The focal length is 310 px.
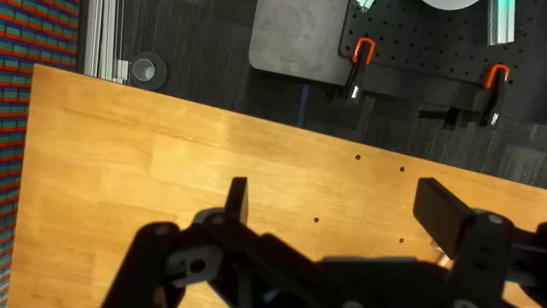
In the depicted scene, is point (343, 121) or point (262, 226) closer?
point (262, 226)

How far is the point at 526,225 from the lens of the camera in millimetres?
557

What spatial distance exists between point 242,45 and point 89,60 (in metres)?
0.619

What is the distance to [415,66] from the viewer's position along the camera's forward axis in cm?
54.6

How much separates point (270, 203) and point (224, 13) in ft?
3.356

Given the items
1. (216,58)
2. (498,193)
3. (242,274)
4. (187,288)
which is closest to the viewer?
(242,274)

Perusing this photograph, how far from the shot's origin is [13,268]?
60.7 cm

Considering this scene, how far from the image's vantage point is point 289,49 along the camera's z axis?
563 millimetres

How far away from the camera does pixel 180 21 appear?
1.308 metres

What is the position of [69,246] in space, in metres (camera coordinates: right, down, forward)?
(-0.391, 0.173, 0.595)

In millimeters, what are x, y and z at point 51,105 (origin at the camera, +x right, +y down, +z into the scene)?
(-393, -89, 552)

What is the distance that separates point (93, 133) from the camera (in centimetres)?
55.9

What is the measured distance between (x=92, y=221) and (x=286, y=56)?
471 mm

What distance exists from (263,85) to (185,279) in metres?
1.279

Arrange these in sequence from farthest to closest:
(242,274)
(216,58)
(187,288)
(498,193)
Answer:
(216,58) → (187,288) → (498,193) → (242,274)

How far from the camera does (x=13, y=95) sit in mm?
824

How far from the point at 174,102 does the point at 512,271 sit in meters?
0.526

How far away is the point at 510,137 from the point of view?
53.05 inches

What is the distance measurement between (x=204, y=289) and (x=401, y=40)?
58.4 cm

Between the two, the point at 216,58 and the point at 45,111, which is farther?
the point at 216,58

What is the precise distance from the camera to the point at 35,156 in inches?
22.34

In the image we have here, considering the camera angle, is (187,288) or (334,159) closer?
(334,159)

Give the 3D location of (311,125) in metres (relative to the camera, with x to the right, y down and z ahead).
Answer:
(0.158, -0.128, 1.362)
